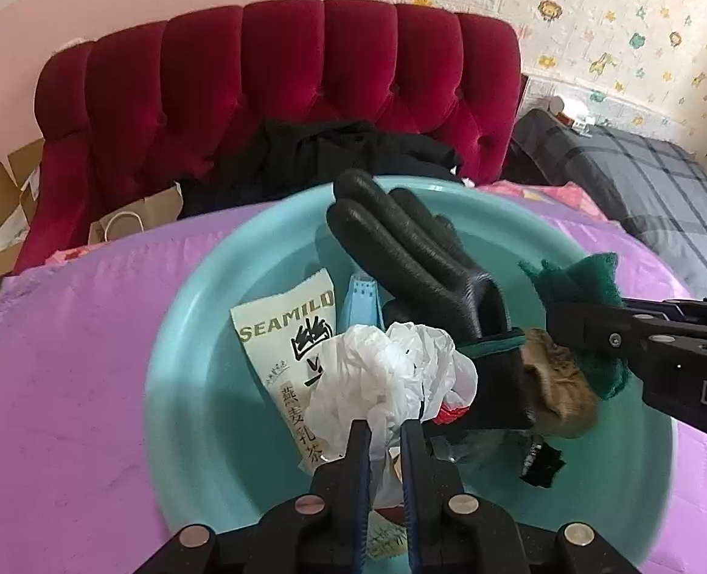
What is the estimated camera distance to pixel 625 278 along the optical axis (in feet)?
1.065

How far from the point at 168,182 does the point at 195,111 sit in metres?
0.179

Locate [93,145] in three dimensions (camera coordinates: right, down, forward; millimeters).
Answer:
(-612, -353, 682)

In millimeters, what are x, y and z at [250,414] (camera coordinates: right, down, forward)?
(-58, 70, 195)

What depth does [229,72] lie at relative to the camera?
0.704 m

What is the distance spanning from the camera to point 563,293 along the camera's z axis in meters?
0.135

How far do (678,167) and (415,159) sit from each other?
126.8 cm

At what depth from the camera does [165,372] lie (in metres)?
0.145

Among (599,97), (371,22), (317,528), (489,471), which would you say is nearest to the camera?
(317,528)

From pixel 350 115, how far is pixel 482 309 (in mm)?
786

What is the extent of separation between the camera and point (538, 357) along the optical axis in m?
0.188

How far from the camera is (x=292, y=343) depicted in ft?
0.573

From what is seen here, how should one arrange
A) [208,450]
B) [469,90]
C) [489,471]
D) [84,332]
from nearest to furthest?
[208,450]
[489,471]
[84,332]
[469,90]

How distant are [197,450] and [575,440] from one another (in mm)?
217

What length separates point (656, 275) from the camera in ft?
1.085

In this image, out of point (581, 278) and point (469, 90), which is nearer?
point (581, 278)

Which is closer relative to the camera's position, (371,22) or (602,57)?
(371,22)

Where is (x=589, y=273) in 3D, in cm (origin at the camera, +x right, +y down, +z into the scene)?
(9.1, -0.8, 12.4)

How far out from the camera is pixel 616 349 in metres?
0.104

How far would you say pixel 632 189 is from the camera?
84.4 centimetres

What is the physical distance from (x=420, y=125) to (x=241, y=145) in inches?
17.26

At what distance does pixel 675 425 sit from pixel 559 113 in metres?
1.208

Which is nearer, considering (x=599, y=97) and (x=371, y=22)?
(x=371, y=22)
